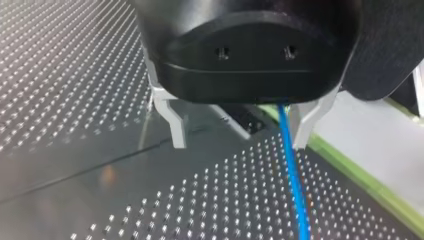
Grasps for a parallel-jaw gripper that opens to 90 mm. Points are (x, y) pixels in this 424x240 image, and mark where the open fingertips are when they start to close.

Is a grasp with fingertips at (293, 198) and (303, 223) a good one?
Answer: No

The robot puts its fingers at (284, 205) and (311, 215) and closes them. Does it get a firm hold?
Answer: Yes

